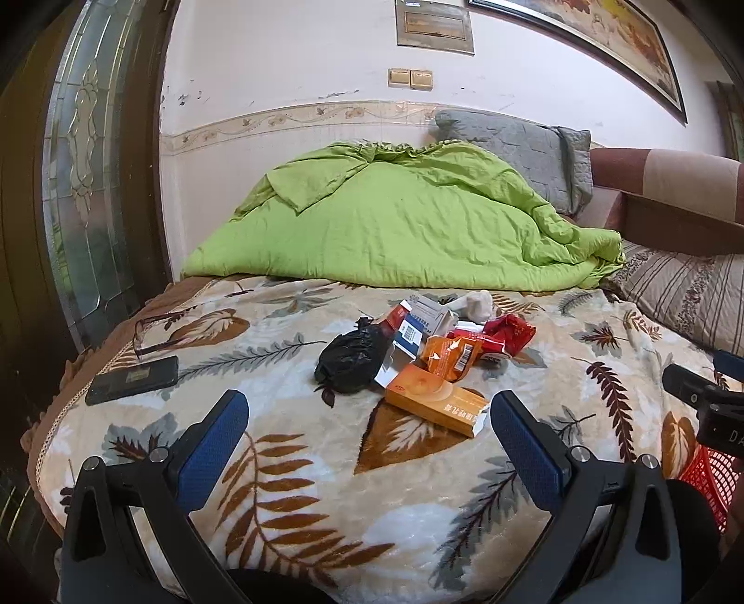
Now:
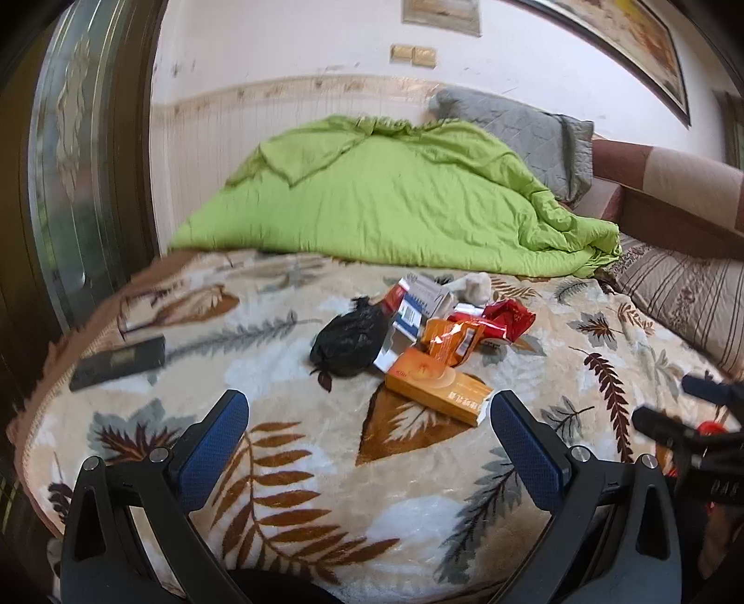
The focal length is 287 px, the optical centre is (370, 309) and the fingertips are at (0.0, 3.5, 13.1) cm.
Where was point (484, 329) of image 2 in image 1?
[482, 344]
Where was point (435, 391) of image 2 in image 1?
[432, 404]
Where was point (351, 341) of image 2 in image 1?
[351, 359]
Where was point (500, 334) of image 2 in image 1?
[499, 348]
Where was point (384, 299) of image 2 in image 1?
[386, 320]
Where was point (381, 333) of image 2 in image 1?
[381, 351]
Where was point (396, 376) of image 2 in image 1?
[394, 391]
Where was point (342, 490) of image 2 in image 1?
[340, 497]
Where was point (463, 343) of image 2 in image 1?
[461, 359]
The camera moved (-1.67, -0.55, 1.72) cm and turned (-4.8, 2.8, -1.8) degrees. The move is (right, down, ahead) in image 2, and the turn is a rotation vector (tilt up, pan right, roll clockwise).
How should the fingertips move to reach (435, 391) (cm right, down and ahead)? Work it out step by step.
Match in image 1: (432, 404)
Lens distortion: small
With the camera's turn undone = (432, 404) rotated by (4.8, -2.8, 1.8) degrees = (414, 379)
Shift in x = 414 - 435 = -21 px
Pixels from centre = 414 - 370 = 44 px
Depth = (focal length * move right - pixels from centre * move ahead) / shift = (287 * (-1.67) - 44 * 1.72) / (-21) = (-479.29 - 75.68) / (-21) = -554.97 / (-21) = 26.4 cm
Right of the camera ≈ 6.3 cm
Down from the camera ≈ 7.9 cm
From the fingertips = (right, down, depth) - fingertips = (6.3, 7.9, 26.4) - (0.0, 3.5, 13.1) = (6.3, 4.4, 13.3) cm
Is that point where the fingertips would close? no
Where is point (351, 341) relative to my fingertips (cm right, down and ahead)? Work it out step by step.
Match in image 1: (351, 359)
Lens distortion: small
With the camera's turn undone = (351, 359) rotated by (4.8, -2.8, 1.8) degrees = (336, 334)
Shift in x = 336 - 351 = -15 px
Pixels from centre = 336 - 370 = -34 px
Depth = (focal length * move right - pixels from centre * move ahead) / shift = (287 * (-1.67) - (-34) * 1.72) / (-15) = (-479.29 - (-58.48)) / (-15) = -420.81 / (-15) = 28.1 cm
Right of the camera = (x - centre x) * depth / focal length = (351 - 370) * 28.1 / 287 = -1.9 cm
Down from the camera = (y - centre y) * depth / focal length = (341 - 309) * 28.1 / 287 = 3.1 cm
From the fingertips = (right, down, depth) - fingertips = (-1.9, 3.1, 28.1) - (0.0, 3.5, 13.1) = (-1.9, -0.4, 15.0) cm
Is that point where the fingertips would close? no
